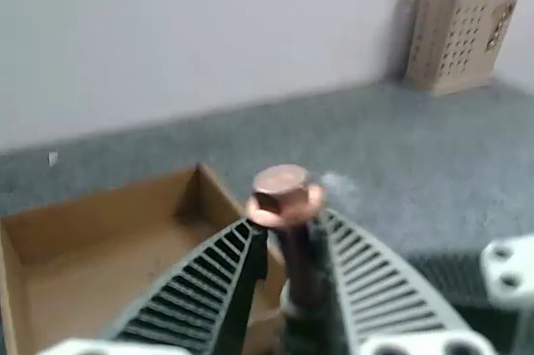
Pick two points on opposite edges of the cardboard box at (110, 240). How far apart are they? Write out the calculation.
Physical size ~ 16.2 cm
Opposite edges: (0, 302), (217, 181)
Size in pixels = sqrt((217 - 0)**2 + (302 - 181)**2) = 248 px
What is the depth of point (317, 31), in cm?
56.8
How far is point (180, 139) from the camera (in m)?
0.494
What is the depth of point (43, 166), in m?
0.430
